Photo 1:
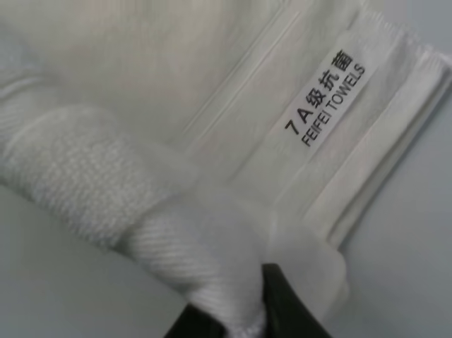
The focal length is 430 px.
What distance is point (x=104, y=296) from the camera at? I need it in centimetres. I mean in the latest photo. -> 25.4 cm.
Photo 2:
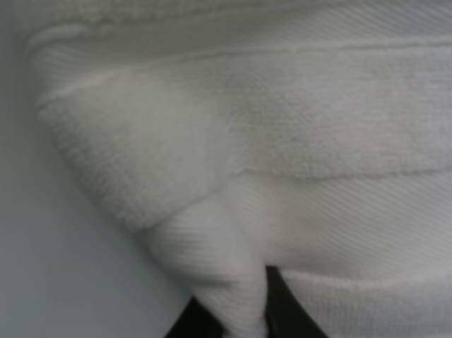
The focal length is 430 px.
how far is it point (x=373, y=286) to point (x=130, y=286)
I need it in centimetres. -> 6.3 cm.
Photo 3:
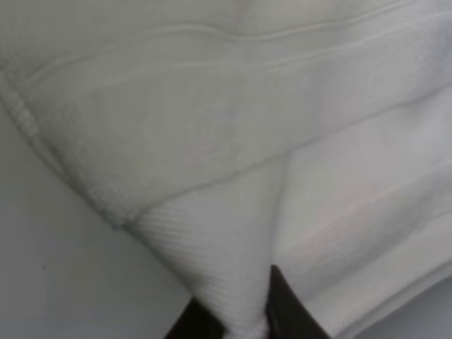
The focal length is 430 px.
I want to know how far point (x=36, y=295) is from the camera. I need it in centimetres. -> 21.7 cm.
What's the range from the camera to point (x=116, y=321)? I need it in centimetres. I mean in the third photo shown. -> 22.0 cm.
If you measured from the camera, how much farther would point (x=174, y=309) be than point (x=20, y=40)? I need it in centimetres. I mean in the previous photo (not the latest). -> 2.2 cm.
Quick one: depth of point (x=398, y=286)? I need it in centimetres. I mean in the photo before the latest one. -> 10.9 cm.
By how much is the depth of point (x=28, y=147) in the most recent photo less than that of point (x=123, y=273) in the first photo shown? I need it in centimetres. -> 5.7 cm.
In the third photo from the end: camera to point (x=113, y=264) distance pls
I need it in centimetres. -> 25.5 cm.
